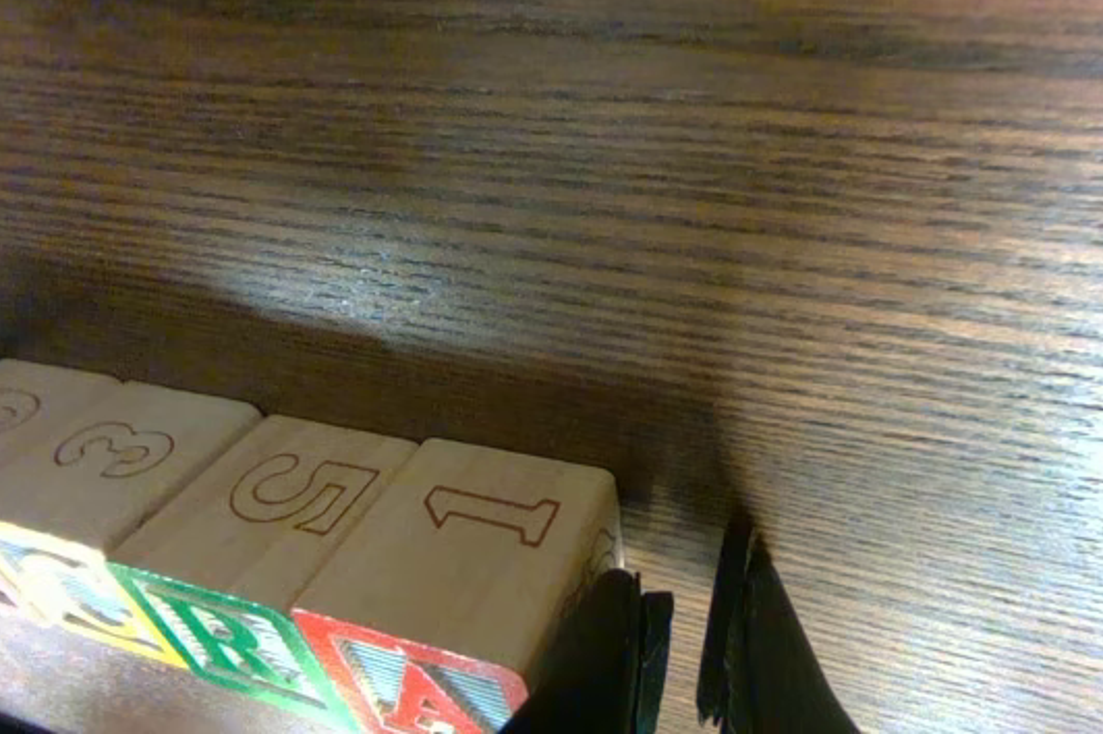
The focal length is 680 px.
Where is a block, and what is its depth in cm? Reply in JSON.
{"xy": [216, 567], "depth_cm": 8.5}
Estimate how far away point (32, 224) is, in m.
0.10
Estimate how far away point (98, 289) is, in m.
0.10
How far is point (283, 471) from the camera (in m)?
0.10
